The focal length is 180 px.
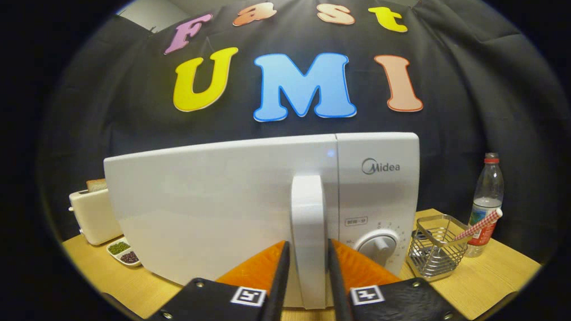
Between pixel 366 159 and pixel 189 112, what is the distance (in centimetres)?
69.9

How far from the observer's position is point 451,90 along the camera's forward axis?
1.507ft

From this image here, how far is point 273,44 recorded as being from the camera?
59.3cm

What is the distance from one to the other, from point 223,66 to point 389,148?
72.6cm

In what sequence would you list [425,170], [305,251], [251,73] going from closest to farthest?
[305,251]
[425,170]
[251,73]

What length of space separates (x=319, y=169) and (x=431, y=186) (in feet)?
2.010

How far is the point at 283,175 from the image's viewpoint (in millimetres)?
130

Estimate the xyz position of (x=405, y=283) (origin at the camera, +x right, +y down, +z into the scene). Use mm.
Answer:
(54, 67, 53)

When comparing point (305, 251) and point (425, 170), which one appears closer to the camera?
point (305, 251)

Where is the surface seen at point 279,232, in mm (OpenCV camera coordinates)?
(-6, 64, 134)

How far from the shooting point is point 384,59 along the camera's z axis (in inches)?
21.17

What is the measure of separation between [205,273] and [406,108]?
2.367 feet

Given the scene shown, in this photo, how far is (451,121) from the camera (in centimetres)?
47.1

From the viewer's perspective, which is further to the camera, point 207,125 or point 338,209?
point 207,125

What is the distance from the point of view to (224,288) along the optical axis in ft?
0.211

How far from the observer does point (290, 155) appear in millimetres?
128

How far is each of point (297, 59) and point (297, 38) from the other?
141 millimetres

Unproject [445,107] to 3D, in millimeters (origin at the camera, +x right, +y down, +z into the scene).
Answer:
(592, -249, 479)

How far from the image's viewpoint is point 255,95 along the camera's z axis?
59.2cm

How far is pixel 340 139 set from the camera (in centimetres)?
12.3

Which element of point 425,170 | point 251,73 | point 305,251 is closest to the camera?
point 305,251

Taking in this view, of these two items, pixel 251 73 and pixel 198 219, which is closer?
pixel 198 219

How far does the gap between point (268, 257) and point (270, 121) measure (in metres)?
0.523
